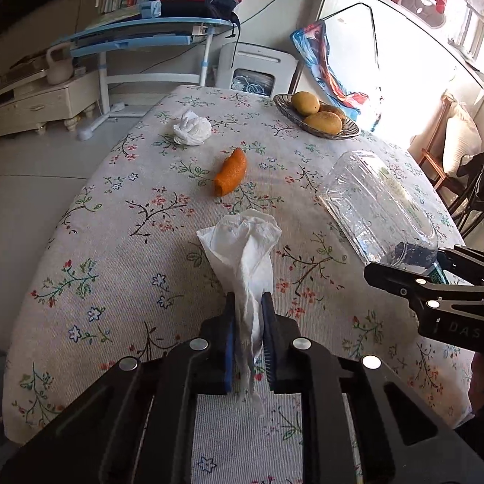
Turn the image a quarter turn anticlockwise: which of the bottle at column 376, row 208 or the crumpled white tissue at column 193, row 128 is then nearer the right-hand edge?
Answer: the bottle
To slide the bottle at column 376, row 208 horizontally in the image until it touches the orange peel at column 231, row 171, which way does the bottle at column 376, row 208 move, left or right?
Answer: left
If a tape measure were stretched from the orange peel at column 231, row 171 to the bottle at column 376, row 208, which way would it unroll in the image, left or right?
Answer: right
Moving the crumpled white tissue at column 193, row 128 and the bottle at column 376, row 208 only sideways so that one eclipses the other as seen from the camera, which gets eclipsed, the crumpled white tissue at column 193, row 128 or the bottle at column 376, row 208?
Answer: the crumpled white tissue
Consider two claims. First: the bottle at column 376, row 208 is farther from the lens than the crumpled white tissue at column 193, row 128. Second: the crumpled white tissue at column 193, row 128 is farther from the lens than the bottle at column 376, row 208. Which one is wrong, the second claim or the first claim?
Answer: the first claim
